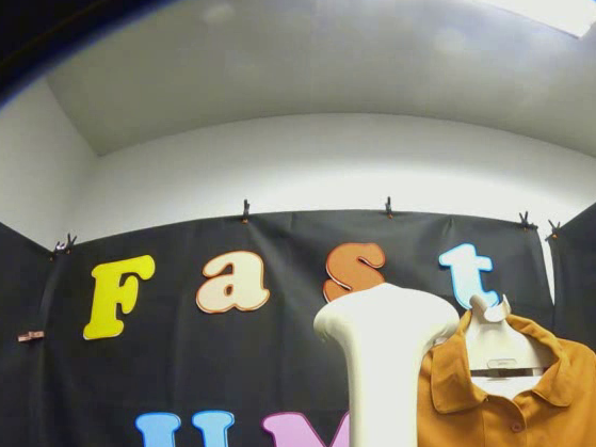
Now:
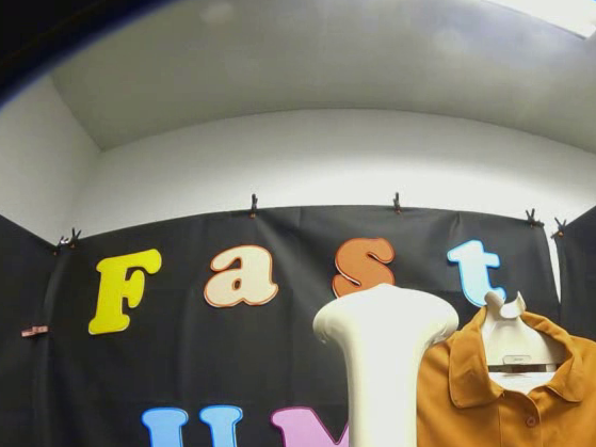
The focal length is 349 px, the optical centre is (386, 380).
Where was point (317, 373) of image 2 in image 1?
[307, 380]
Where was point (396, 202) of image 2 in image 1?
[388, 206]
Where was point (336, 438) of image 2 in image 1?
[327, 443]
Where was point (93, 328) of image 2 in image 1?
[87, 333]
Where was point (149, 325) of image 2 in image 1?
[143, 331]
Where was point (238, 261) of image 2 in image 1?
[230, 267]
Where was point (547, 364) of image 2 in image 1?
[533, 368]
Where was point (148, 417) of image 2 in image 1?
[142, 422]
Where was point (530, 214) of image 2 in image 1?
[523, 217]
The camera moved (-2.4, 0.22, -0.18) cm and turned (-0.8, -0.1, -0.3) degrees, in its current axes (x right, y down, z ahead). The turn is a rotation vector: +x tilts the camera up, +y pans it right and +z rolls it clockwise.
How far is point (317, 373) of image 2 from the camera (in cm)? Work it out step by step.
In image 1: (307, 380)
Lens distortion: small
Without the rotation = (307, 380) rotated by (0.8, 0.1, 0.3) degrees = (308, 375)
Parallax in x = 308 - 317 = -9 px, too small to triangulate
Depth by eye ≈ 101.6 cm
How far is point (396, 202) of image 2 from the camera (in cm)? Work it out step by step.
In image 1: (388, 206)
Lens distortion: too large to triangulate
Depth by eye ≈ 118.7 cm
